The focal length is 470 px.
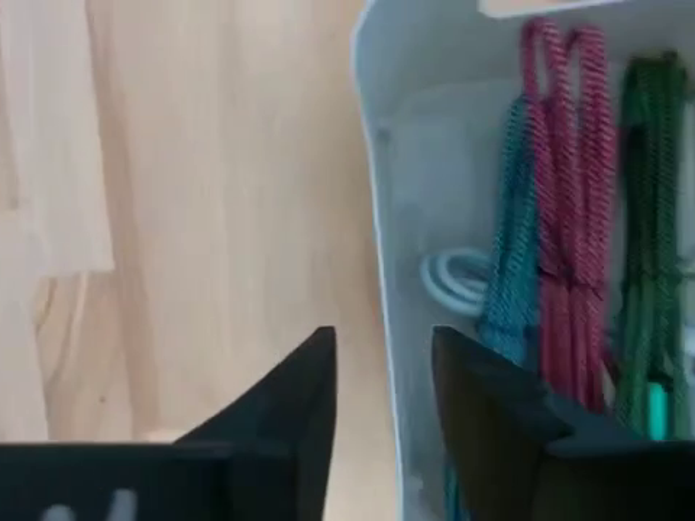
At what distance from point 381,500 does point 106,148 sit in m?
0.204

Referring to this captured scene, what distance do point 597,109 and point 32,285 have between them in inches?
9.82

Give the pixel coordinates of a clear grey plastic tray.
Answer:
[384,172]

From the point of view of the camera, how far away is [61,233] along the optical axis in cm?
22.0

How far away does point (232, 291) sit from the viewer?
0.696ft

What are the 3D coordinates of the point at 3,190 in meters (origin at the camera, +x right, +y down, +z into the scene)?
(-0.166, -0.034, 0.223)

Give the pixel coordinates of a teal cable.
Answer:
(510, 248)

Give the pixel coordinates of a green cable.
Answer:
(650,217)

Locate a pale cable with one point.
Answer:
(455, 275)

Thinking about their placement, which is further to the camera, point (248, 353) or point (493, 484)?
point (248, 353)

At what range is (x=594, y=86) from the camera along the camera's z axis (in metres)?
0.147

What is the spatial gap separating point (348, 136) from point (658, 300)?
0.433 ft

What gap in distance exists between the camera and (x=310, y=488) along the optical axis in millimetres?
69

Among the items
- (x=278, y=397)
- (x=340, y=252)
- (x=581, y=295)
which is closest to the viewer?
(x=278, y=397)

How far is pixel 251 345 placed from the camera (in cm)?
21.2

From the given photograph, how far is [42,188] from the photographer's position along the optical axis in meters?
0.221

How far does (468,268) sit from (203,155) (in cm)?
12.7

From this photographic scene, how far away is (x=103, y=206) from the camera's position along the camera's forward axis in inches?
8.57

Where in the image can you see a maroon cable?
(563,203)

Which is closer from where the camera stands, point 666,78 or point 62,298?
point 666,78

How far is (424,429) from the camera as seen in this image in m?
0.204

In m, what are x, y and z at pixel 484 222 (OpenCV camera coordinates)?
(0.058, -0.016, 0.199)
